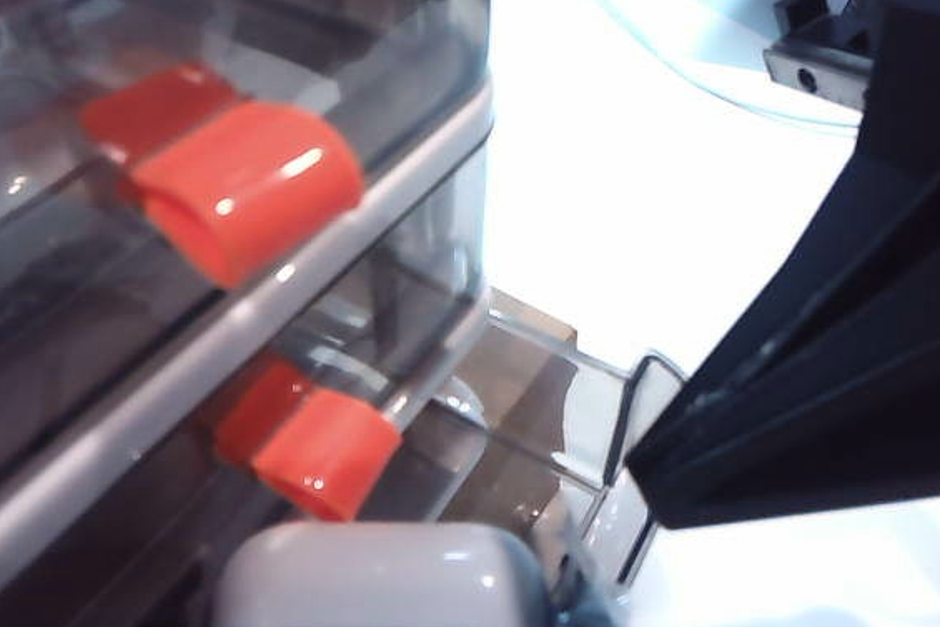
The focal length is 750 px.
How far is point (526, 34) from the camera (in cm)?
52.3
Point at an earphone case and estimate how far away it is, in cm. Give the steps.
Location: (378, 612)
Opposite edges: (212, 604), (549, 604)
Apparent size = 549 - 212 = 337 px
Actual size ≈ 3.8 cm
Distance = focal length × actual size / apparent size = 750 × 3.8 / 337 = 8.5 cm
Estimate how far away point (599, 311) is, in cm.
34.8
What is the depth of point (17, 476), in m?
0.078
